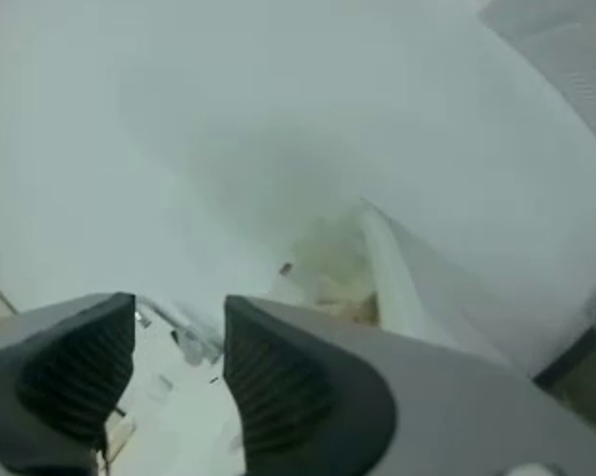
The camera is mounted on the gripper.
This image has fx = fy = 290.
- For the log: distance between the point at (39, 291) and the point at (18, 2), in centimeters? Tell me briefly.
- The point at (39, 291) and the point at (18, 2) are 109.8 centimeters apart.
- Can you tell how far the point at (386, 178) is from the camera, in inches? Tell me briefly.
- The camera sees the point at (386, 178) at a depth of 21.7 inches.
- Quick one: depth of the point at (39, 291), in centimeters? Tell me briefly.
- The distance between the lens and the point at (39, 291) is 88.4 centimeters.
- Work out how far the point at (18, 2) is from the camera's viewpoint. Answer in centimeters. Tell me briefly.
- The point at (18, 2) is at a depth of 40.1 centimeters.
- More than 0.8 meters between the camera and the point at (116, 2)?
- no
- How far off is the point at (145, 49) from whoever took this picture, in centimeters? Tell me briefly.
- From the viewpoint of this photo, the point at (145, 49) is 47.3 centimeters away.
